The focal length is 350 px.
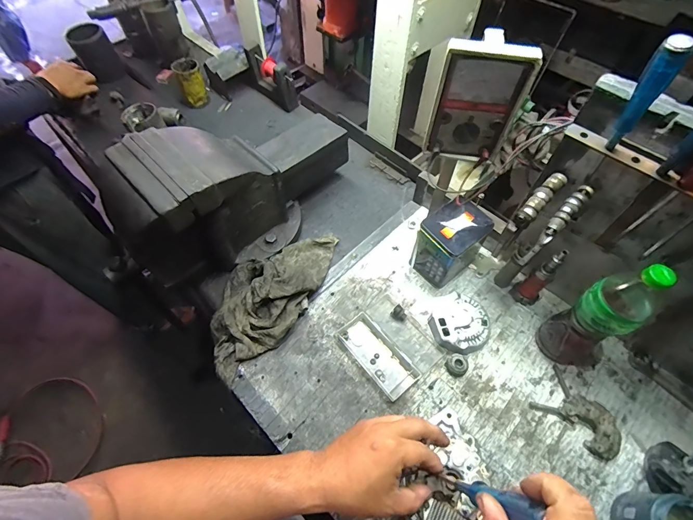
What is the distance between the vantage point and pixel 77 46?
1.03 m

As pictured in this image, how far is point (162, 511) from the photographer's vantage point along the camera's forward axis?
0.35 meters

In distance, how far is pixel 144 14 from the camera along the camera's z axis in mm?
950

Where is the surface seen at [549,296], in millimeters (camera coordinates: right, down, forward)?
(421, 75, 726)

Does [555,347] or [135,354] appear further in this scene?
[135,354]

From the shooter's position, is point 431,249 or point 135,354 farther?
point 135,354

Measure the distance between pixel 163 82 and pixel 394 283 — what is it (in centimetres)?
101.7

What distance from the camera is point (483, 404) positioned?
618 mm

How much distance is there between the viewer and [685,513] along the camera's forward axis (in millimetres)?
503

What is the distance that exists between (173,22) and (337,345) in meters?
1.07

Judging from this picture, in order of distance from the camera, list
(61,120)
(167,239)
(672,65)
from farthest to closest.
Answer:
(61,120) > (167,239) > (672,65)

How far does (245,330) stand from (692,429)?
0.80 m

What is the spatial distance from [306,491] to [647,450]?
1.906 ft

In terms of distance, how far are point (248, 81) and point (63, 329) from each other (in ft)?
4.13

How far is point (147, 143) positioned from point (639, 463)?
98.7 centimetres

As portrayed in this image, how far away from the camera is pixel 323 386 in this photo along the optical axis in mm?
632

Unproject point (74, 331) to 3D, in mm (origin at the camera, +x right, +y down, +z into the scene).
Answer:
(-1130, 297, 1451)

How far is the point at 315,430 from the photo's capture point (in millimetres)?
595

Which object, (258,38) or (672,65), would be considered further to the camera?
(258,38)

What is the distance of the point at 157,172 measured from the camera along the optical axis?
0.58 metres

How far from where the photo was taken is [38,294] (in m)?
1.39

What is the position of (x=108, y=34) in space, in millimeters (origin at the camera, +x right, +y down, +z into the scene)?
(-759, -721, 1118)

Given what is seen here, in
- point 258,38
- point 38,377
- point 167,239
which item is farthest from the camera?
point 38,377
